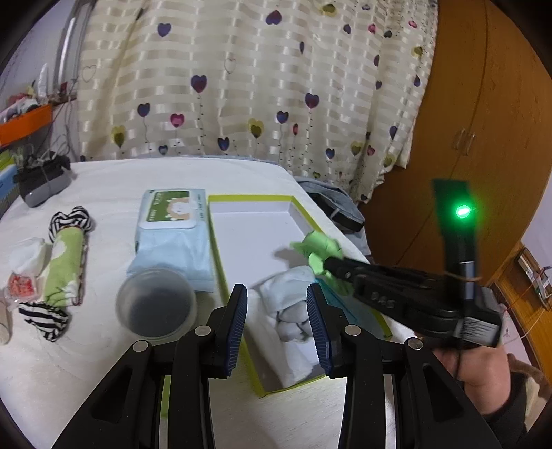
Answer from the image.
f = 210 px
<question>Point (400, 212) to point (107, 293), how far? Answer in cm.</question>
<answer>Between point (400, 212) and point (107, 293), the distance is 106.5 centimeters.</answer>
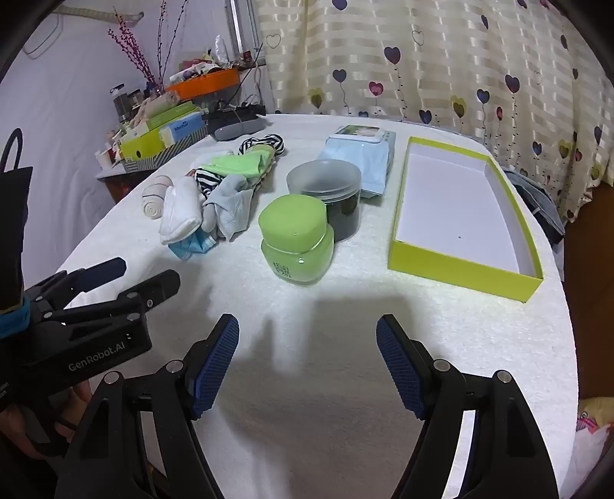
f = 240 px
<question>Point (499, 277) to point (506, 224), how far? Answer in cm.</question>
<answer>Between point (499, 277) and point (506, 224), the distance is 13.0 centimeters.</answer>
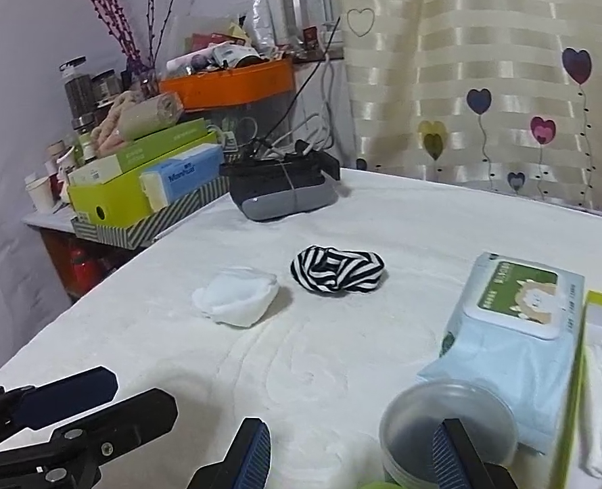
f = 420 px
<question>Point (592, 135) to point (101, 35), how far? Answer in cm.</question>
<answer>Between point (592, 135) and point (101, 35), the distance is 128.0 centimeters.</answer>
